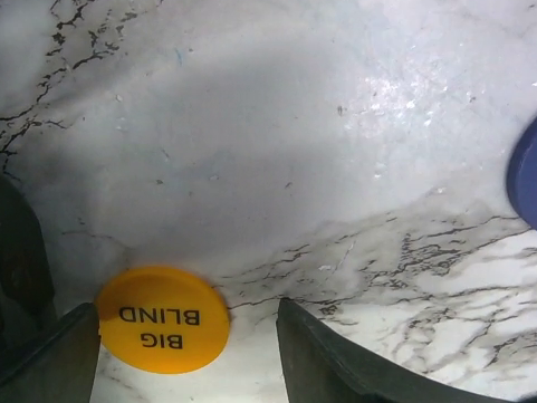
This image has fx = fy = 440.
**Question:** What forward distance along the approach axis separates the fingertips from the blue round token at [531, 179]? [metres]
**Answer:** 0.007 metres

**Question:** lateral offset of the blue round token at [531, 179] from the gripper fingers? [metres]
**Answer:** right by 0.092 metres

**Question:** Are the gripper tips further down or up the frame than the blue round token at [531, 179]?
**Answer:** down

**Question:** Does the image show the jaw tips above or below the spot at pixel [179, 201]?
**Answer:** below

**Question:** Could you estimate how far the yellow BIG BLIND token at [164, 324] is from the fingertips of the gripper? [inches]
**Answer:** 0.4 inches

